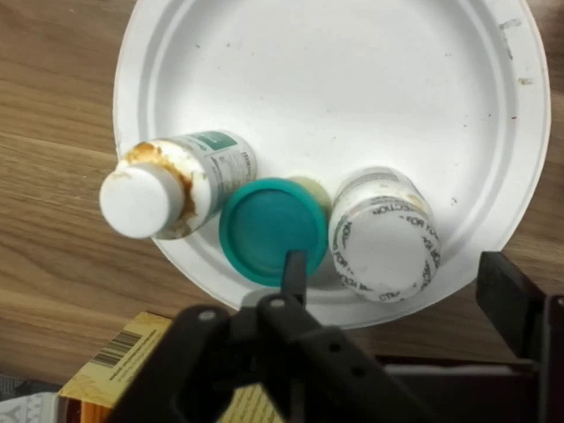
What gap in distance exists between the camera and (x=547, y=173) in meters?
0.217

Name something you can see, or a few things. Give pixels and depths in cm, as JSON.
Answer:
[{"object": "tray", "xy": [325, 76], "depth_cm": 22.7}, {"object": "wood counter", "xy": [30, 247], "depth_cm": 29.1}, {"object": "teal-lidded tub", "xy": [269, 227], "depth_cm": 20.3}, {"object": "printed-cap bottle", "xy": [383, 240], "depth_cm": 15.7}]

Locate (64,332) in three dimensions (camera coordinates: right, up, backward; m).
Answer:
(-0.146, -0.082, -0.303)

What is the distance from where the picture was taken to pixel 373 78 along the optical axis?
222 mm

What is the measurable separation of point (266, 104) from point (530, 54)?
131 mm

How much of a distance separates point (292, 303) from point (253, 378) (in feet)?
0.074

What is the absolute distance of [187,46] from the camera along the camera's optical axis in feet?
0.765

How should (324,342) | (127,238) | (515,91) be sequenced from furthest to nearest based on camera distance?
(127,238), (515,91), (324,342)

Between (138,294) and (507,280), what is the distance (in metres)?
0.225

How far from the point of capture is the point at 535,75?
188 mm

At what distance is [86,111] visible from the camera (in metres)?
0.260

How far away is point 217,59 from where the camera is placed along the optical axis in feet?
0.775

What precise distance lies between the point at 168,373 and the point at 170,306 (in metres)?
0.196

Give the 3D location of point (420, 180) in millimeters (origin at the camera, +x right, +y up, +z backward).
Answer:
(76, 17, -230)

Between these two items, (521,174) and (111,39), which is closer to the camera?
(521,174)

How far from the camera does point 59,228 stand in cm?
28.3

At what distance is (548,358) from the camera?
0.087 meters

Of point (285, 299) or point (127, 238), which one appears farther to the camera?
point (127, 238)
